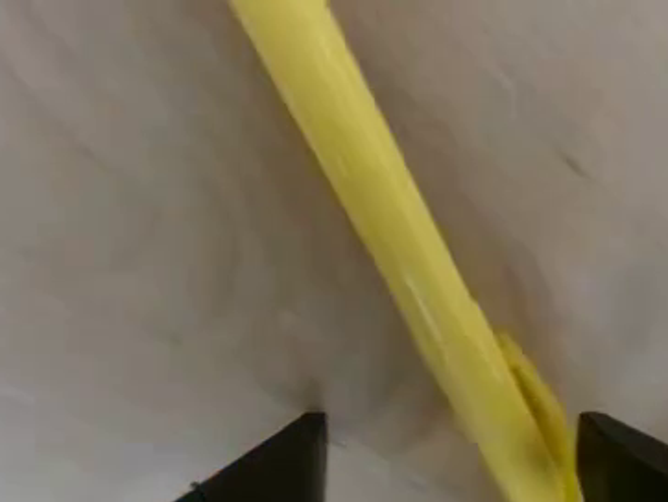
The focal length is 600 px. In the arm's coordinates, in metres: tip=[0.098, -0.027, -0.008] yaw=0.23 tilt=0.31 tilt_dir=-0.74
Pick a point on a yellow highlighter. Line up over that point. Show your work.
Yellow highlighter: at (506, 406)
Going straight down, the gripper lands at: (444, 422)
Error right in the picture ≈ 0.005 m
Error up in the picture ≈ 0.016 m
Picture right, in the arm's axes = (cos(yaw), sin(yaw)) = (cos(0.23), sin(0.23)) = (0.974, 0.228)
Picture up, in the arm's axes = (-sin(yaw), cos(yaw)) = (-0.228, 0.974)
Move = error right × picture right + error up × picture up = 0.005 × (0.974, 0.228) + 0.016 × (-0.228, 0.974) = (0.001, 0.017) m
Target = tip + move = (0.098, -0.027) + (0.001, 0.017) = (0.099, -0.010) m
Distance to move = √(0.001² + 0.017²) = 0.017 m
Lined up before moving (within 0.02 m)? 0.017 < 0.02, so yes
